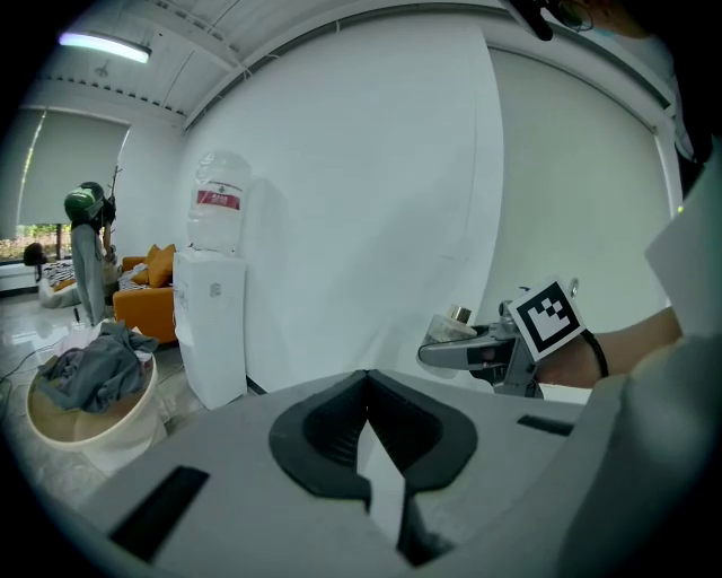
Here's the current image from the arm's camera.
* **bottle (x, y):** (456,323)
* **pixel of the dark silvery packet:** no dark silvery packet in this image
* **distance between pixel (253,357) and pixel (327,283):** 27.1 in
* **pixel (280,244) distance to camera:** 27.1 in
